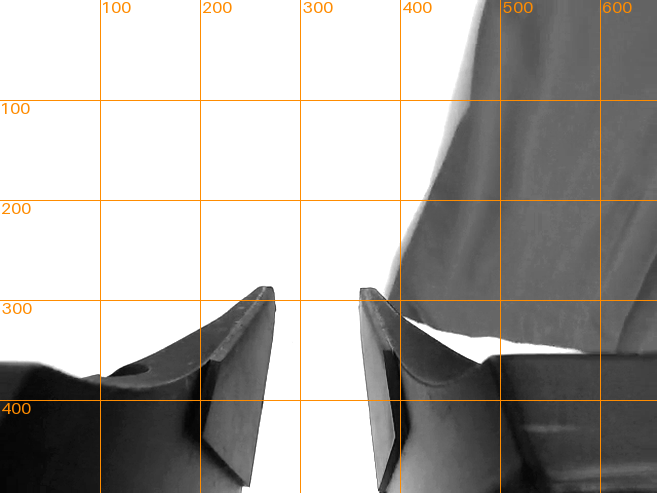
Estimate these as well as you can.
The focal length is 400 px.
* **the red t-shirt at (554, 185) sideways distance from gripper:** right by 4 inches
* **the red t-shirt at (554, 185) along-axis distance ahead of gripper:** 2 inches
